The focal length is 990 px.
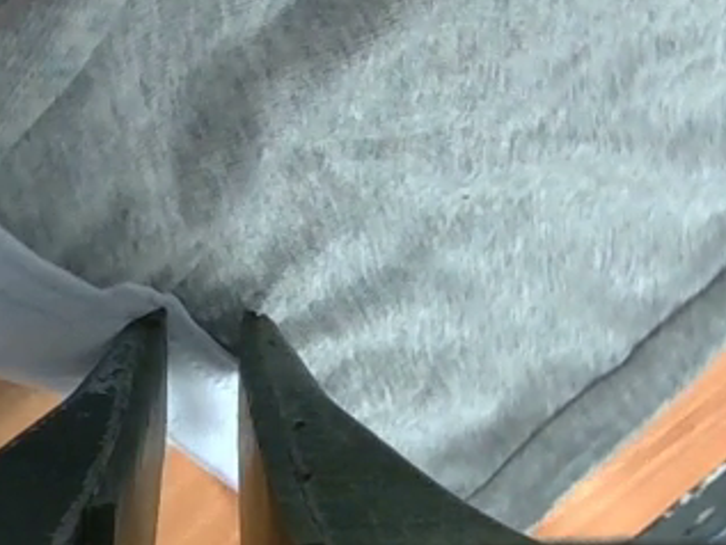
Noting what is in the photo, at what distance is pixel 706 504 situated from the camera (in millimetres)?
449

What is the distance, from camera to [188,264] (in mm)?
141

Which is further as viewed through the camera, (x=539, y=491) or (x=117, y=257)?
(x=539, y=491)

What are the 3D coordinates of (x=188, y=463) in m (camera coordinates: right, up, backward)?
(-0.032, -0.035, -0.181)

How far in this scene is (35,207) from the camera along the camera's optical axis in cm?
12.0

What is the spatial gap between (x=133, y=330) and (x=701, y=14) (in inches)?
5.18

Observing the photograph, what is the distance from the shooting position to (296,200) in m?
0.150

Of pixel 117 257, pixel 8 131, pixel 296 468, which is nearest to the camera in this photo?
pixel 296 468

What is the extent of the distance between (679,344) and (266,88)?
0.581 feet

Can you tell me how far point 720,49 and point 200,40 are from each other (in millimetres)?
130

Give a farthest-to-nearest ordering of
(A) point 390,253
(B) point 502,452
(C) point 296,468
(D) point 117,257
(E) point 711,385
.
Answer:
1. (E) point 711,385
2. (B) point 502,452
3. (A) point 390,253
4. (D) point 117,257
5. (C) point 296,468

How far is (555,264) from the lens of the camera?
21.6cm

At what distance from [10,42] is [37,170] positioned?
0.020 meters

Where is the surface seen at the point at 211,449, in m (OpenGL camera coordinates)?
(-0.027, -0.031, -0.176)

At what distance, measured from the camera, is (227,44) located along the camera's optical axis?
12.8 centimetres

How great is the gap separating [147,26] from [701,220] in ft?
0.569

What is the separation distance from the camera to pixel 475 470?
0.242 meters

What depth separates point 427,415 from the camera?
0.212m

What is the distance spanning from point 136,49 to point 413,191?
0.064 metres

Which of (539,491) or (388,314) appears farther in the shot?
(539,491)

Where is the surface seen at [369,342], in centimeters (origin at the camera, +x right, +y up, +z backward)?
(0.1, -1.3, -18.4)

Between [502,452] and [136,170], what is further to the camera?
[502,452]

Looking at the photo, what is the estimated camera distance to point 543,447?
0.258 meters
